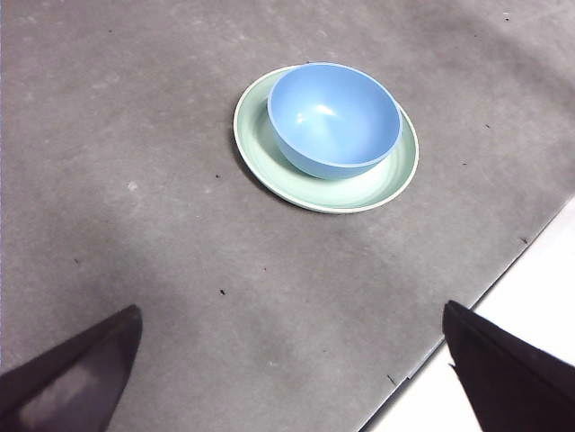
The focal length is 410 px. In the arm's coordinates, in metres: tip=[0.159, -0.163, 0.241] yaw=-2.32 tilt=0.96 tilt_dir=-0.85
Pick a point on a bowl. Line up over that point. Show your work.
Bowl: pixel (336, 121)
Going straight down, the gripper lands at: (255, 423)
Gap right in the image ≈ 0.075 m
Gap up in the image ≈ 0.304 m
Image right, in the arm's axes = (cos(yaw), sin(yaw)) = (cos(-2.32), sin(-2.32)) = (-0.681, -0.732)
Image up, in the arm's axes = (-sin(yaw), cos(yaw)) = (0.732, -0.681)
Move = gap right × image right + gap up × image up = 0.075 × (-0.681, -0.732) + 0.304 × (0.732, -0.681) = (0.171, -0.262) m
New position = tip + move = (0.159, -0.163) + (0.171, -0.262) = (0.330, -0.425) m
Length of the move = √(0.171² + (-0.262)²) = 0.313 m
Lined up already (within 0.02 m)? 0.313 ≥ 0.02, so no
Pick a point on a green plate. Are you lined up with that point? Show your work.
Green plate: pixel (362, 193)
Going straight down, the gripper lands at: (255, 423)
Gap right in the image ≈ 0.100 m
Gap up in the image ≈ 0.214 m
Image right, in the arm's axes = (cos(yaw), sin(yaw)) = (cos(-2.32), sin(-2.32)) = (-0.681, -0.732)
Image up, in the arm's axes = (-sin(yaw), cos(yaw)) = (0.732, -0.681)
Move = gap right × image right + gap up × image up = 0.100 × (-0.681, -0.732) + 0.214 × (0.732, -0.681) = (0.089, -0.219) m
New position = tip + move = (0.159, -0.163) + (0.089, -0.219) = (0.248, -0.382) m
Length of the move = √(0.089² + (-0.219)²) = 0.236 m
Lined up (within 0.02 m)? 0.236 ≥ 0.02, so no
